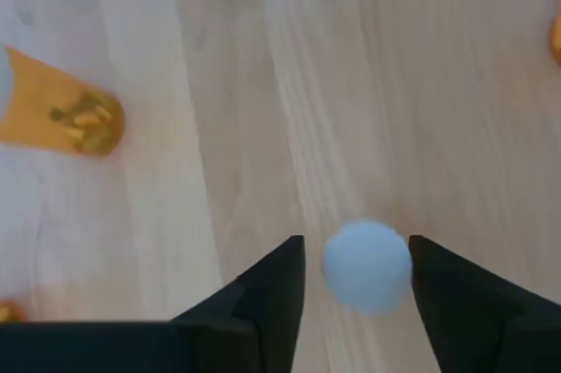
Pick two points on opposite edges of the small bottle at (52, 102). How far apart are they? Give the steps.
Physical size ≈ 3.8 cm
Edge pixels: (46, 149), (57, 69)
Apparent size = √((57 - 46)² + (149 - 69)²) = 81 px
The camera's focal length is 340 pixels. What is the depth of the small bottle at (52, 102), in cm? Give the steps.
Distance = focal length · physical size / apparent size = 340 · 3.8 / 81 = 16.0 cm
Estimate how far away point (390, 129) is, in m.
0.160
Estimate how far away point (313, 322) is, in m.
0.161
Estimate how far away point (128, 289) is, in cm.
18.1
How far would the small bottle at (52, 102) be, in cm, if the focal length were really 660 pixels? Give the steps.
Distance = focal length · physical size / apparent size = 660 · 3.8 / 81 = 31.0 cm
